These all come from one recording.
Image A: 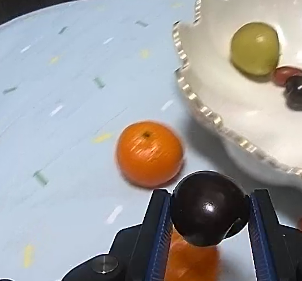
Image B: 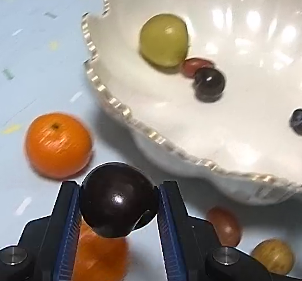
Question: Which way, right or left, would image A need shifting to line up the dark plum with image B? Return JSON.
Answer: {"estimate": "left"}

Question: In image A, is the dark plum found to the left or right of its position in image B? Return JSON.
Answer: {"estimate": "right"}

